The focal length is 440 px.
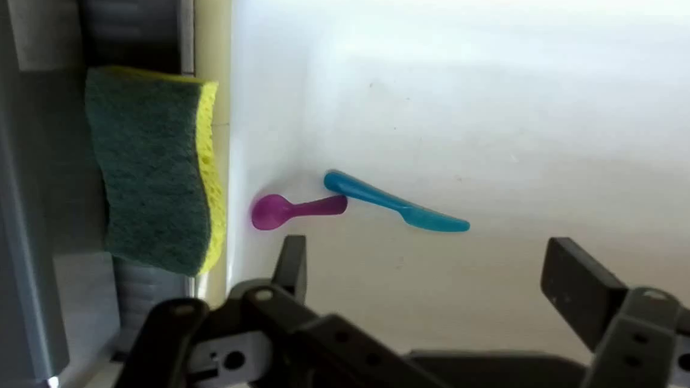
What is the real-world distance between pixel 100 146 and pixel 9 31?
0.240 feet

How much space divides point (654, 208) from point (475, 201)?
185mm

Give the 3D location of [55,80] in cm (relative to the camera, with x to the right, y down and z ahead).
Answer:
(-15.4, -6.0, 23.5)

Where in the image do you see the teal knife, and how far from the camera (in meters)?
[396,203], 0.500 meters

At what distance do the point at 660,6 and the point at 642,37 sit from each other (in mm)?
29

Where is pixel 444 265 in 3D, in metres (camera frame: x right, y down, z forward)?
(0.116, 0.084, 0.516)

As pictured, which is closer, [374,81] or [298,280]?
[298,280]

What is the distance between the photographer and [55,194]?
0.24 m

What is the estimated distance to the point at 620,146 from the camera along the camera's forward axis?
462 millimetres

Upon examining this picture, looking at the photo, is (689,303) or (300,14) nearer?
(300,14)

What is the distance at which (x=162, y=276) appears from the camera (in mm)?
303

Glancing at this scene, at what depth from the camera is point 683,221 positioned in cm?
47.7

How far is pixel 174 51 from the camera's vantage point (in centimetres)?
26.1

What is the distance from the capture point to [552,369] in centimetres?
9.1

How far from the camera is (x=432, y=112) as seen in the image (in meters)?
0.47

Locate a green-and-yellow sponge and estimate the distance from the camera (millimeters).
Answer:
[149,172], 252 millimeters

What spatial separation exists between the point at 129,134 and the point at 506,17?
0.36m

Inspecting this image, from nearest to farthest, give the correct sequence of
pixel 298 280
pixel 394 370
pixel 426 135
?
pixel 394 370
pixel 298 280
pixel 426 135

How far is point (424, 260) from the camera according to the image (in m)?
0.52

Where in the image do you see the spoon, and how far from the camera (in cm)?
(305,209), 44.3 cm
